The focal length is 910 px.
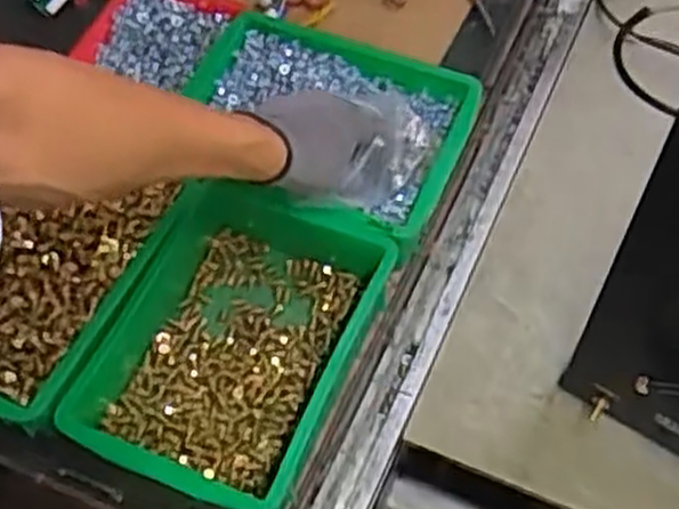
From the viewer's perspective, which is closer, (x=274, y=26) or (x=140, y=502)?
(x=140, y=502)

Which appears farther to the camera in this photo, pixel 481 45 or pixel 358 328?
pixel 481 45

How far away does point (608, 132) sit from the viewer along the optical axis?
848 mm

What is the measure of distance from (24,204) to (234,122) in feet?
0.558

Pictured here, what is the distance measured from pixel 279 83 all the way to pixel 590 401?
39.4 centimetres

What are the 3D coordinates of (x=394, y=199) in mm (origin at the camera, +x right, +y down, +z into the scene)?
(46, -47, 766)

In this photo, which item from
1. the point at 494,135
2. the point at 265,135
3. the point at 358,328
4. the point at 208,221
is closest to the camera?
the point at 265,135

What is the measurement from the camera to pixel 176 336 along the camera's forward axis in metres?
0.750

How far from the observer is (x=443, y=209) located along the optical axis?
2.690 ft

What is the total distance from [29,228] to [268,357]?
8.40 inches

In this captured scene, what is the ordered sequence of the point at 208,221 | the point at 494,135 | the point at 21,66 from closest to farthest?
1. the point at 21,66
2. the point at 208,221
3. the point at 494,135

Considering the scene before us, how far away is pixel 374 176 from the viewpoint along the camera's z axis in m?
0.763

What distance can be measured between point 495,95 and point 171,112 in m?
0.445

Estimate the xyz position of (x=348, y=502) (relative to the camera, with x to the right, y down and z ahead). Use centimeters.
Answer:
(0.7, 19.2, 70.2)

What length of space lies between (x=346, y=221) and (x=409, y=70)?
6.70 inches

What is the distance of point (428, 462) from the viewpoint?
76.4 centimetres

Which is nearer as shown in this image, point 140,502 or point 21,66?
point 21,66

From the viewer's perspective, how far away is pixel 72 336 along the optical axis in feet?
2.259

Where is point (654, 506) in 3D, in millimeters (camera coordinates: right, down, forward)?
(244, 195, 696)

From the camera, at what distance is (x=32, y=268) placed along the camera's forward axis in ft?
2.331

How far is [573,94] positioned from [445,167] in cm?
18.8

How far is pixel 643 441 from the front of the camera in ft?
2.347

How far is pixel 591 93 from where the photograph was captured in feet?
2.892
